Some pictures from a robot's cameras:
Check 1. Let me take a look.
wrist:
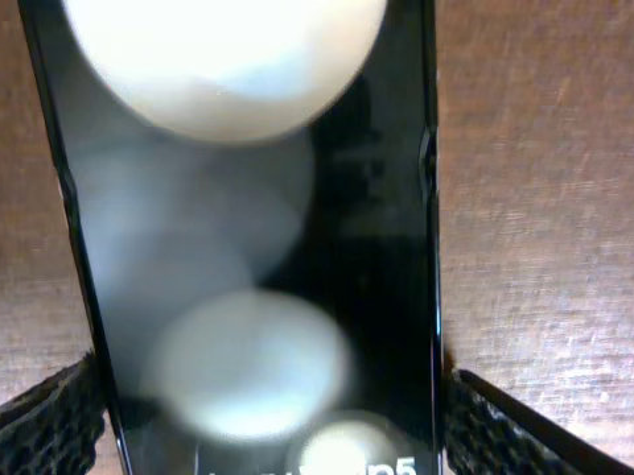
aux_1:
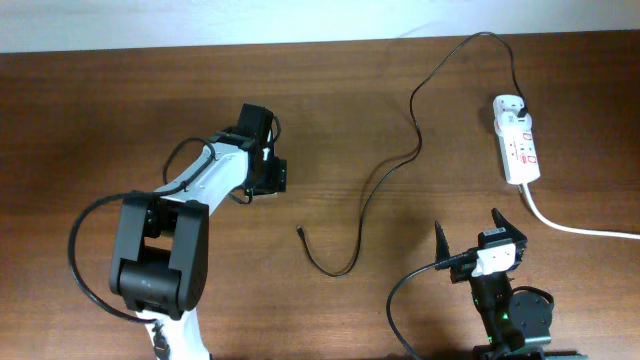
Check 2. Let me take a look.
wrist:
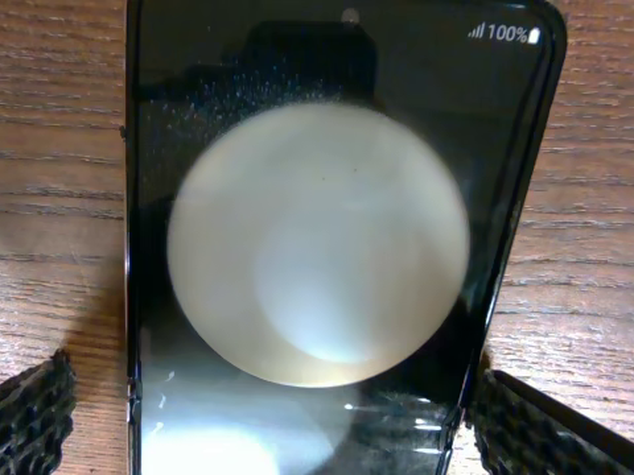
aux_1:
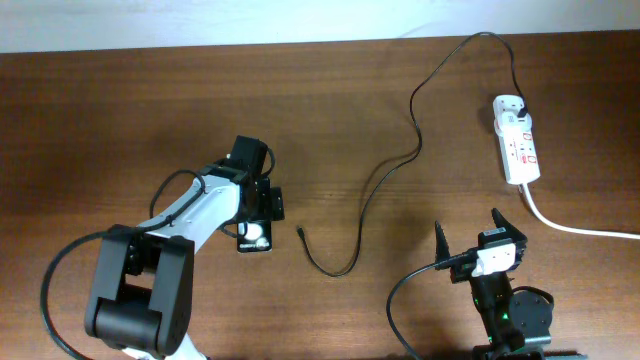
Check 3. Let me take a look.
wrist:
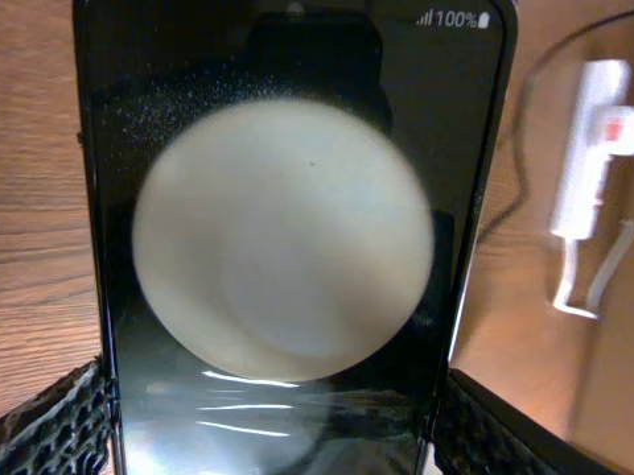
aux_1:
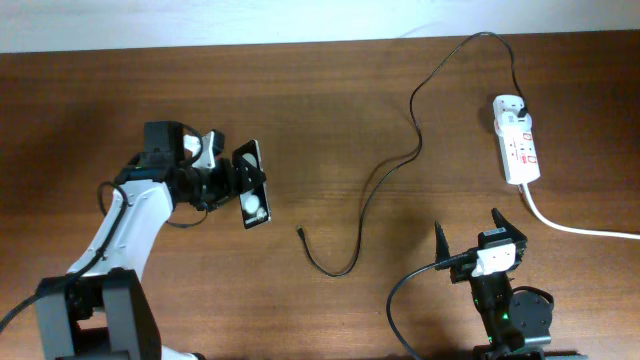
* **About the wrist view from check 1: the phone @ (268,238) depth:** 0.09 metres
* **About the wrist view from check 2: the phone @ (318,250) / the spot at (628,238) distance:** 0.06 metres
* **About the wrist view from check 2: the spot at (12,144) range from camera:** 0.08 metres
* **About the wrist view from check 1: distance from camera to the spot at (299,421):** 0.09 metres
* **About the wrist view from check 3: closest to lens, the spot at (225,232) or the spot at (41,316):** the spot at (225,232)
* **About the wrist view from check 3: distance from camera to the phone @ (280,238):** 0.08 metres
